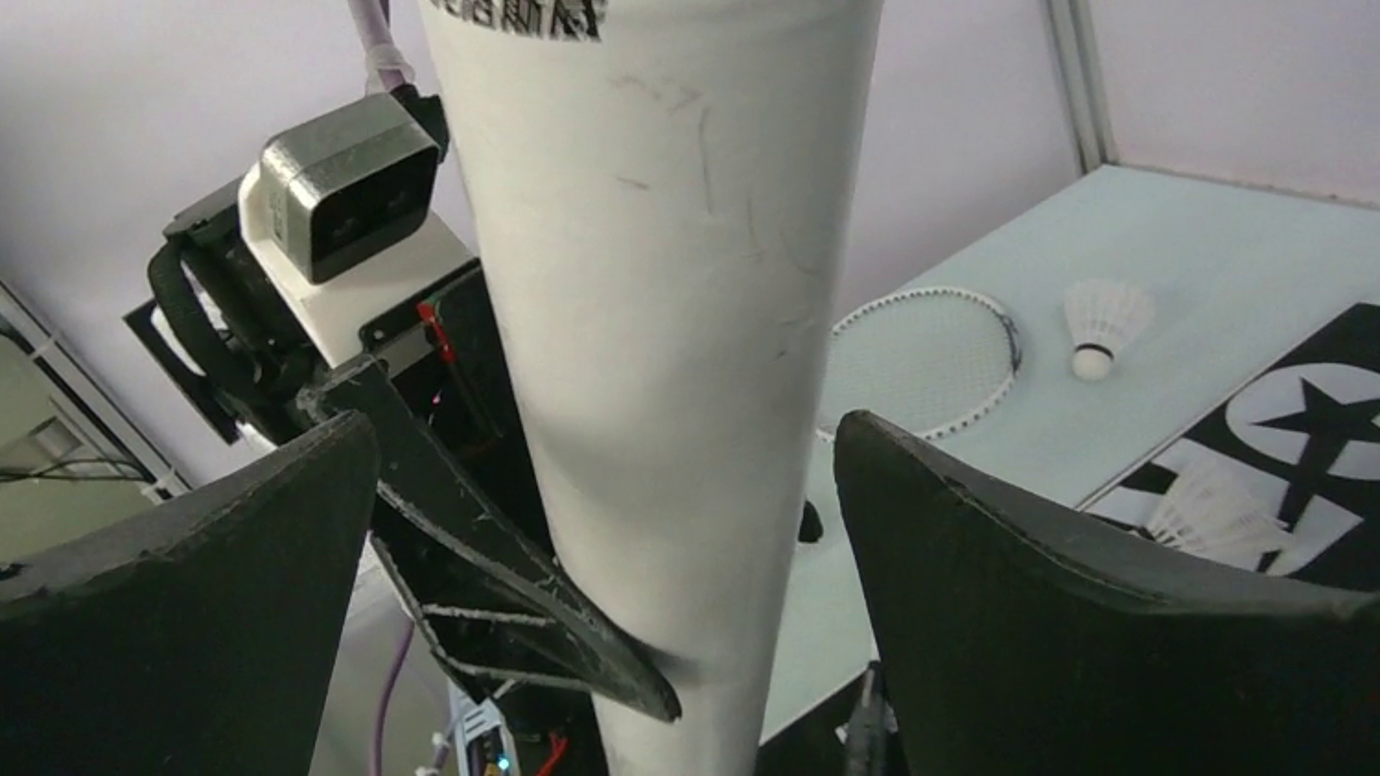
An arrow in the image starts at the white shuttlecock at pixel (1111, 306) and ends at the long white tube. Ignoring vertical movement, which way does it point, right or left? left
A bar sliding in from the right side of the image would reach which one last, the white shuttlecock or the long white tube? the long white tube
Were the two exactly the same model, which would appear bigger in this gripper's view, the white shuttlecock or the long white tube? the long white tube
